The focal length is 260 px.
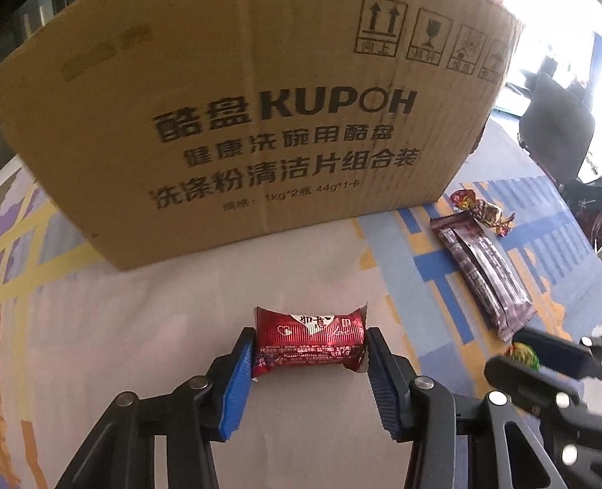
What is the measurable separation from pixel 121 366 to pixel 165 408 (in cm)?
8.0

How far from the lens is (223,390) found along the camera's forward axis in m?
0.069

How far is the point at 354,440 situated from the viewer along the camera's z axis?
0.313 feet

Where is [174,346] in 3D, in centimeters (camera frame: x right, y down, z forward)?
(-6.8, 5.3, 11.9)

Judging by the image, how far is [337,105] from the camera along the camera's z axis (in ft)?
0.291

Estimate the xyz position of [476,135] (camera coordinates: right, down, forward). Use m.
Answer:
(0.099, -0.065, 0.116)

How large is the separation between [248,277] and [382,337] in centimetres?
7.8

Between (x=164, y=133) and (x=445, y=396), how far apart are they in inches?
5.03

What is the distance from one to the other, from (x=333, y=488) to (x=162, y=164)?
16.2cm

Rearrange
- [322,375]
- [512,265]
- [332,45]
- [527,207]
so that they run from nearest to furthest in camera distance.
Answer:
[332,45], [322,375], [512,265], [527,207]

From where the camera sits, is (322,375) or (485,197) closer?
(322,375)

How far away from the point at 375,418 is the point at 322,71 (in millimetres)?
148

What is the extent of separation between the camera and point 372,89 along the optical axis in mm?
84

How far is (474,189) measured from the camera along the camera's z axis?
7.51 inches

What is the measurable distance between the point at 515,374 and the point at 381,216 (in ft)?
0.410

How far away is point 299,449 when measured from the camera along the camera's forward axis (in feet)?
0.306

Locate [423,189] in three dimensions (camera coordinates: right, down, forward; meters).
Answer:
(0.079, -0.037, 0.153)

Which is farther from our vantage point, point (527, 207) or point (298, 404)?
point (527, 207)

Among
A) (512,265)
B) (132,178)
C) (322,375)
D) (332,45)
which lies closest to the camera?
(332,45)

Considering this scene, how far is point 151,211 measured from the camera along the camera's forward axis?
0.107 metres

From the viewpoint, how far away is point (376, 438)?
95mm

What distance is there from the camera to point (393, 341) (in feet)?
0.403

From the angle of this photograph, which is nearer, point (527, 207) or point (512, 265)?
point (512, 265)
